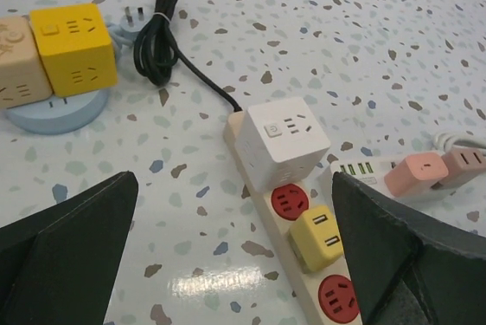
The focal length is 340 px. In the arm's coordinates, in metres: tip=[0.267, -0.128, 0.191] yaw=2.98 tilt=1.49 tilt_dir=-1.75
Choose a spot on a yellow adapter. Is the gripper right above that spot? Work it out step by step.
Yellow adapter: at (72, 38)
Going straight down, the gripper lands at: (199, 276)
Offset right in the image ≈ -0.134 m
Offset up in the image ≈ 0.170 m
Image right, in the arm's axes = (cos(yaw), sin(yaw)) = (cos(2.98), sin(2.98)) = (-0.987, 0.161)
Image up, in the arm's axes = (-sin(yaw), cos(yaw)) = (-0.161, -0.987)
Move = offset right * image right + offset up * image up = -0.134 * (-0.987, 0.161) + 0.170 * (-0.161, -0.987) = (0.105, -0.189) m
New position = tip + move = (0.267, -0.128) + (0.105, -0.189) = (0.372, -0.317) m
Distance to move = sqrt(0.105^2 + (-0.189)^2) = 0.216 m
Lined up (within 0.02 m)? 0.216 >= 0.02, so no
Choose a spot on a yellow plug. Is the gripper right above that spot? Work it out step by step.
Yellow plug: at (314, 237)
Going straight down, the gripper lands at: (199, 276)
Offset right in the image ≈ 0.078 m
Offset up in the image ≈ 0.014 m
Image right, in the arm's axes = (cos(yaw), sin(yaw)) = (cos(2.98), sin(2.98)) = (-0.987, 0.161)
Image up, in the arm's axes = (-sin(yaw), cos(yaw)) = (-0.161, -0.987)
Move = offset right * image right + offset up * image up = 0.078 * (-0.987, 0.161) + 0.014 * (-0.161, -0.987) = (-0.079, -0.001) m
New position = tip + move = (0.267, -0.128) + (-0.079, -0.001) = (0.188, -0.129) m
Distance to move = sqrt((-0.079)^2 + (-0.001)^2) = 0.079 m
Lined up (within 0.02 m)? 0.079 >= 0.02, so no
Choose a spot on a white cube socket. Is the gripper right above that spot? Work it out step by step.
White cube socket: at (282, 142)
Going straight down, the gripper lands at: (199, 276)
Offset right in the image ≈ 0.053 m
Offset up in the image ≈ 0.086 m
Image right, in the arm's axes = (cos(yaw), sin(yaw)) = (cos(2.98), sin(2.98)) = (-0.987, 0.161)
Image up, in the arm's axes = (-sin(yaw), cos(yaw)) = (-0.161, -0.987)
Move = offset right * image right + offset up * image up = 0.053 * (-0.987, 0.161) + 0.086 * (-0.161, -0.987) = (-0.066, -0.076) m
New position = tip + move = (0.267, -0.128) + (-0.066, -0.076) = (0.201, -0.204) m
Distance to move = sqrt((-0.066)^2 + (-0.076)^2) = 0.101 m
Lined up (within 0.02 m)? 0.101 >= 0.02, so no
